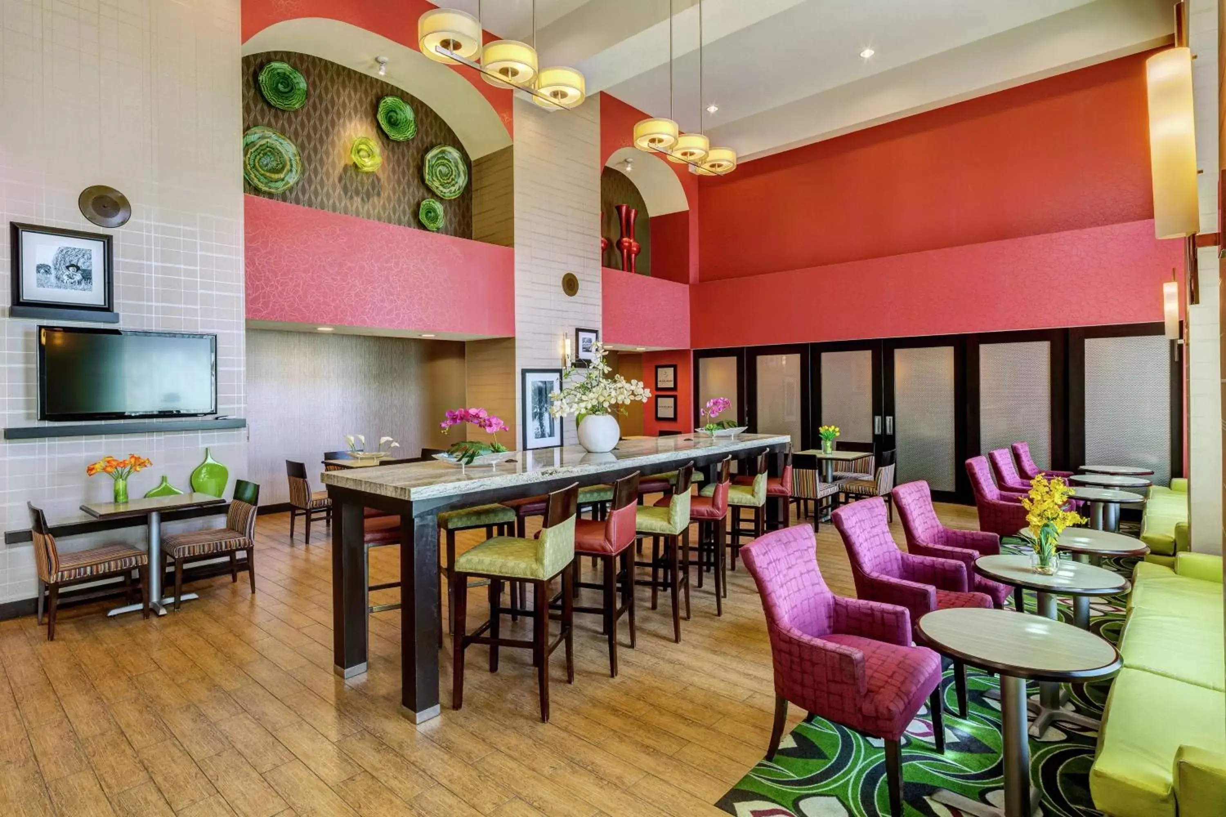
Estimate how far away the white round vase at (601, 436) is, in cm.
424.6
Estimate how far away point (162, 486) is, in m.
4.777
